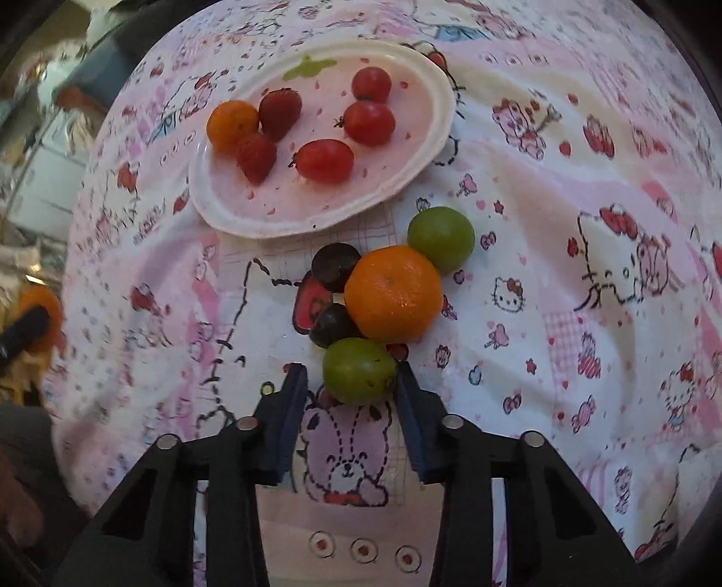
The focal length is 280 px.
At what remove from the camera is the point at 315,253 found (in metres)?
0.156

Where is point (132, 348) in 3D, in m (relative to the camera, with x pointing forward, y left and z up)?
(0.185, 0.188, -0.042)

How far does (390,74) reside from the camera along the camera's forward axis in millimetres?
163

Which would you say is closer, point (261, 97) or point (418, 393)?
point (418, 393)

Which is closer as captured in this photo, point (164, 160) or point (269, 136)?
point (269, 136)

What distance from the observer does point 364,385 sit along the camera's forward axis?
0.352ft

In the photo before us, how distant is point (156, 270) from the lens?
183 millimetres

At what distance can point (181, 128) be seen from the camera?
210 millimetres

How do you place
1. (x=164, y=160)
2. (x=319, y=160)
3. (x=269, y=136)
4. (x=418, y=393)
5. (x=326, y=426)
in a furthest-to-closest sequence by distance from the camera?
(x=164, y=160)
(x=269, y=136)
(x=319, y=160)
(x=326, y=426)
(x=418, y=393)

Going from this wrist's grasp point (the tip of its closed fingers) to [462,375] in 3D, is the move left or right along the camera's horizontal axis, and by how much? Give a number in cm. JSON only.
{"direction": "right", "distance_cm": 4.9}

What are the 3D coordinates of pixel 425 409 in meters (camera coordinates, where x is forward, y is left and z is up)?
(0.087, -0.026, -0.037)

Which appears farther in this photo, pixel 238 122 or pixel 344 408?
pixel 238 122

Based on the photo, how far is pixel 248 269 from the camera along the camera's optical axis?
0.550 ft

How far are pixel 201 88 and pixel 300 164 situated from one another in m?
0.226

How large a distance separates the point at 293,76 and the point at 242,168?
11.2 centimetres

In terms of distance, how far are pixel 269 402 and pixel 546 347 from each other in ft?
0.398

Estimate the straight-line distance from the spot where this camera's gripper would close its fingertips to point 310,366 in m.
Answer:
0.022

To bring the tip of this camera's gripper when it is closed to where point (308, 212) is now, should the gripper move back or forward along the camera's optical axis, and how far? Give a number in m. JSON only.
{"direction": "forward", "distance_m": 0.031}

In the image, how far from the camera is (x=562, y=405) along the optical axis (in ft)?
0.303

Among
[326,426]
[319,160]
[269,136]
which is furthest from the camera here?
[269,136]

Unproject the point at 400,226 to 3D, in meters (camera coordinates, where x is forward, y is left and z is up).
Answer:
(0.144, -0.027, 0.040)

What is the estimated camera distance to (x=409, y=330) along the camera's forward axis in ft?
0.362

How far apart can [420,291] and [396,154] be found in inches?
3.91

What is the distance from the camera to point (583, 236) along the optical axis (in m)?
0.096

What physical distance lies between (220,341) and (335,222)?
0.335 ft

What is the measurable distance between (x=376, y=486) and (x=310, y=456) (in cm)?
3.5

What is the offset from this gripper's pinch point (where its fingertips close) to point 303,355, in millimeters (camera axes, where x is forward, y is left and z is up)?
(12, 25, 8)
